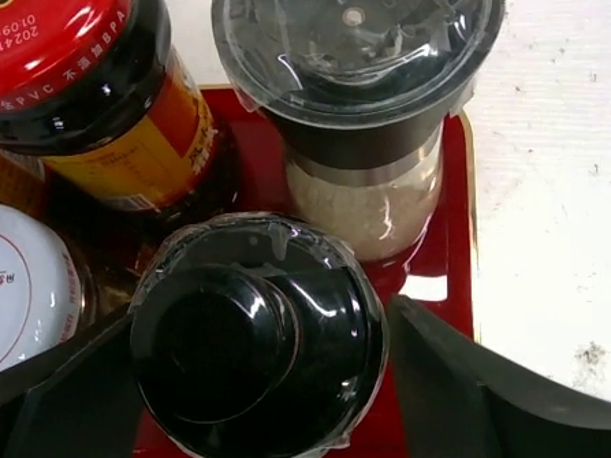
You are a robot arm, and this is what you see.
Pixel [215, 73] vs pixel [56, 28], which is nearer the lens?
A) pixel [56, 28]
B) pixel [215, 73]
A) pixel [56, 28]
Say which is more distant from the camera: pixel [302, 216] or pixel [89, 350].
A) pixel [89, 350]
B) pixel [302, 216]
B) pixel [302, 216]
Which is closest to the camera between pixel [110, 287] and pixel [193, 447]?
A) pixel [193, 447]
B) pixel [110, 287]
A) pixel [193, 447]
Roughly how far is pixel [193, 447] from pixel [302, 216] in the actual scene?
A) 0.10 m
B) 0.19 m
A) 0.10 m
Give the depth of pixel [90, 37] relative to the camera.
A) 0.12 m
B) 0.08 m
A) 0.12 m
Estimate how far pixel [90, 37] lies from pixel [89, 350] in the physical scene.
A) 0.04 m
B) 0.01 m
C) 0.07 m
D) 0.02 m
C) 0.07 m
